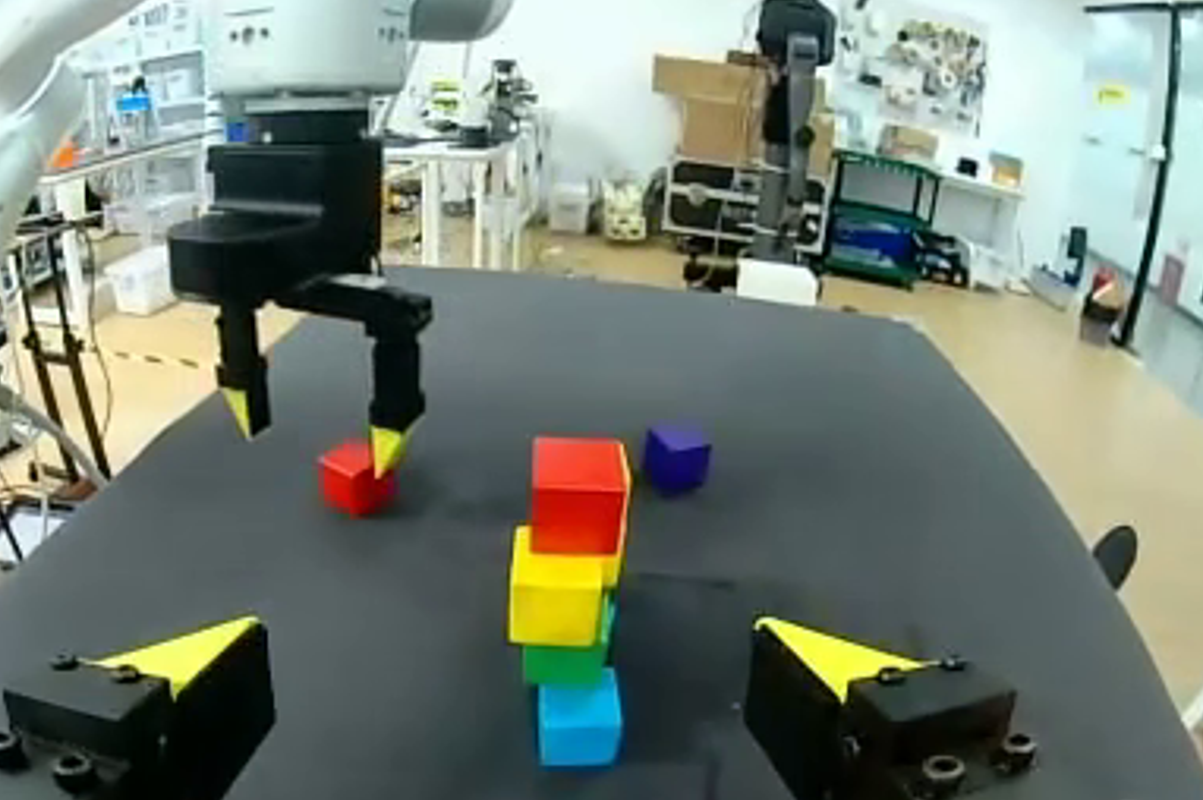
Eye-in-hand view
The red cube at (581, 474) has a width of 3.0 cm.
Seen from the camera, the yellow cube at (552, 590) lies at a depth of 21.1 cm.
